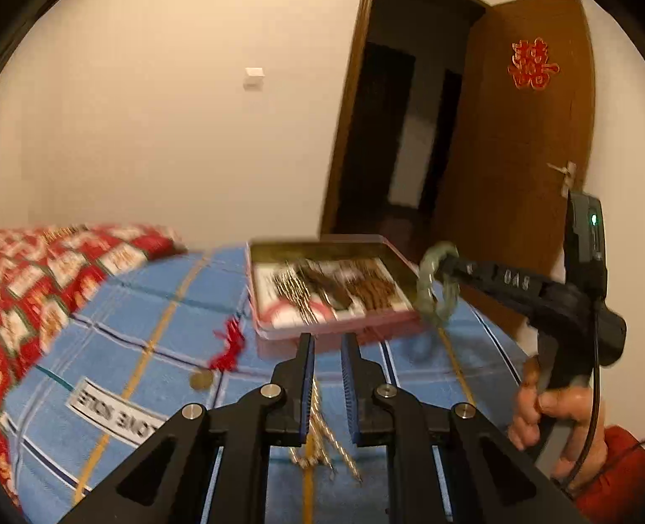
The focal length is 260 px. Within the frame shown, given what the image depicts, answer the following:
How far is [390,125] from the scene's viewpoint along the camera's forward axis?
2596 millimetres

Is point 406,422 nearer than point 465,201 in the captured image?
Yes

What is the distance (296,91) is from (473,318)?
1.21 meters

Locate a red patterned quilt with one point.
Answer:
(38,287)

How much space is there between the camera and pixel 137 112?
0.91 m

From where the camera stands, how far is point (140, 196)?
1.13 m

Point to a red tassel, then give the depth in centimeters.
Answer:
[228, 350], 21.9 centimeters

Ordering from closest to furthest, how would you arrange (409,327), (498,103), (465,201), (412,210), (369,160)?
(409,327)
(498,103)
(465,201)
(369,160)
(412,210)

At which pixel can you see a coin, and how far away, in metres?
[201,380], 0.188 metres

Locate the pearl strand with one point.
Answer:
(318, 430)

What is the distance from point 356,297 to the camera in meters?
0.32

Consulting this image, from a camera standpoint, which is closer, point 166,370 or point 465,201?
point 166,370

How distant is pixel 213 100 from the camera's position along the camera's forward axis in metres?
0.99

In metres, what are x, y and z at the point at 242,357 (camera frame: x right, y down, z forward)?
(-0.075, 0.089, 0.221)

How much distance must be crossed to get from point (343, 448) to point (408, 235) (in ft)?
8.34

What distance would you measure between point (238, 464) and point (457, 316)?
1.095ft

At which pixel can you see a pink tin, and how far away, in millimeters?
[335, 326], 223 millimeters

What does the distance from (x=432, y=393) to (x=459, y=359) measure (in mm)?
63

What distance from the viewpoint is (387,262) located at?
0.37 meters

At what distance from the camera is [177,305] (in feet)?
0.82

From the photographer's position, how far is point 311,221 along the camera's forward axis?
1388 millimetres

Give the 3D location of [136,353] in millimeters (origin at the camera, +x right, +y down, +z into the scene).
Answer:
(-175, 83, 184)
